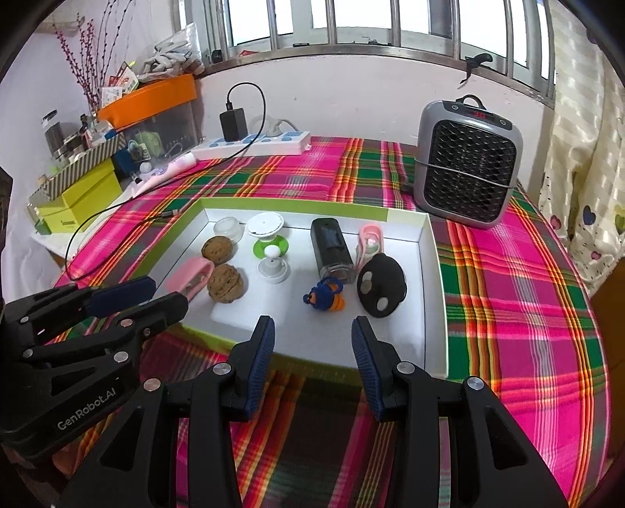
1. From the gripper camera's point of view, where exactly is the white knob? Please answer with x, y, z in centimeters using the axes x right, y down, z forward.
(-2.9, 0.3, 18.5)
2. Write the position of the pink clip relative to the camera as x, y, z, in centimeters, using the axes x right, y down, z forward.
(-9.5, 1.2, 17.6)
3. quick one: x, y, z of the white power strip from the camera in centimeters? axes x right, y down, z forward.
(-9.9, -21.3, 40.1)
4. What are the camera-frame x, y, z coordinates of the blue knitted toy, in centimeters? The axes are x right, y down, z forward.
(1.1, 2.5, 16.4)
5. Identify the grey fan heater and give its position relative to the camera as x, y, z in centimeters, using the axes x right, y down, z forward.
(15.5, -9.6, 18.5)
